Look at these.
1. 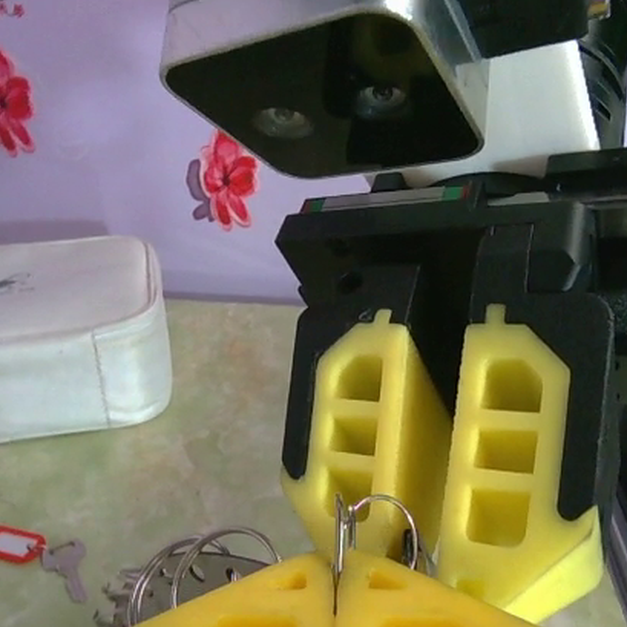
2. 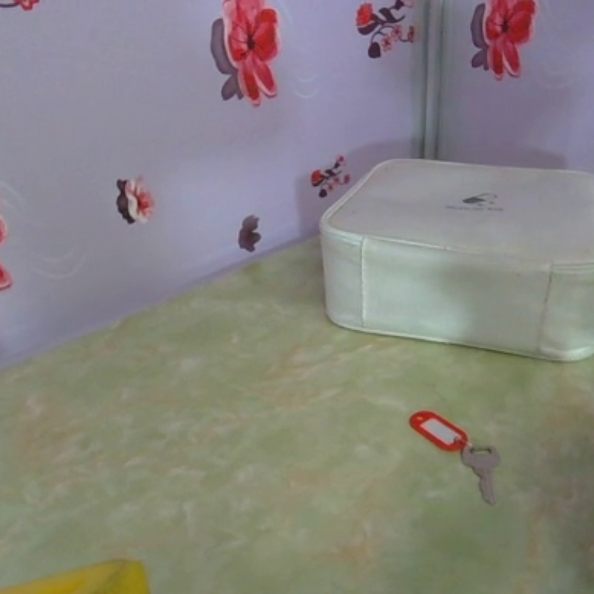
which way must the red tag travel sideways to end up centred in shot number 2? Left.
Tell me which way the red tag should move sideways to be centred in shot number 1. Right.
